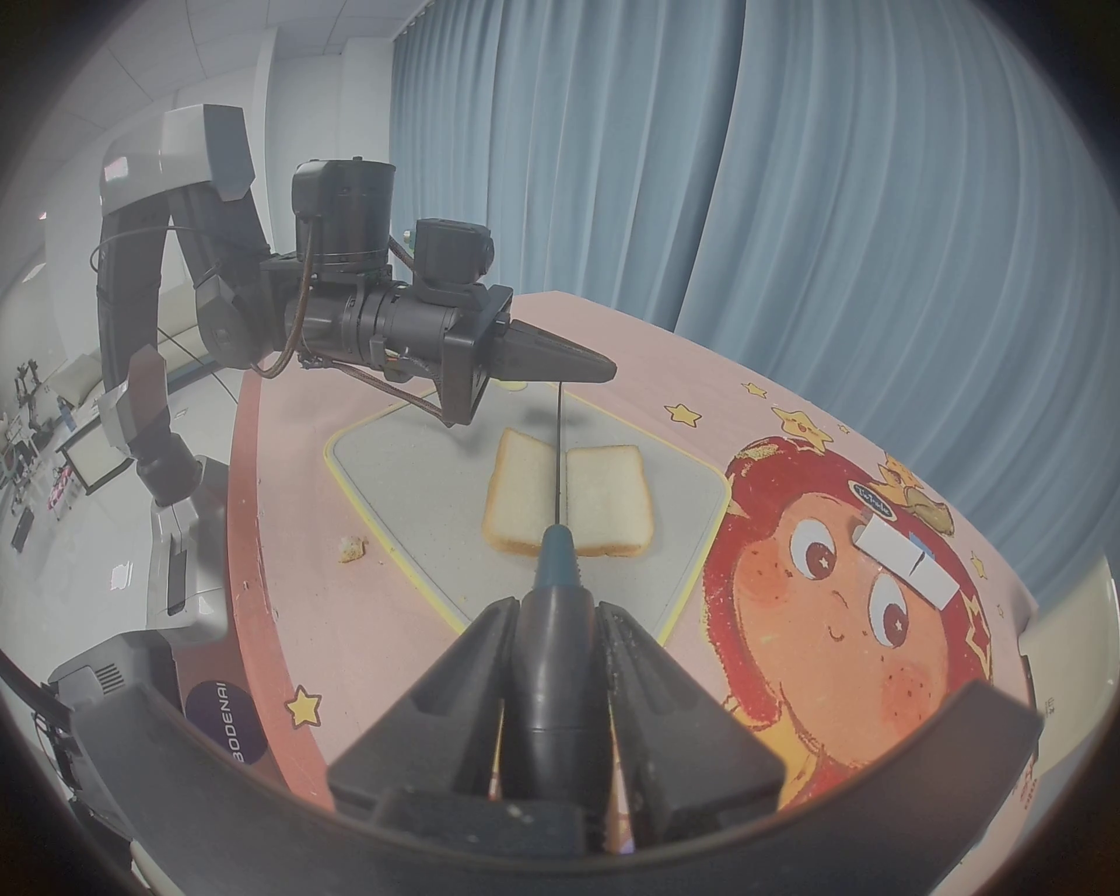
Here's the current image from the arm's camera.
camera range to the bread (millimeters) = 177
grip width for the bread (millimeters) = 52
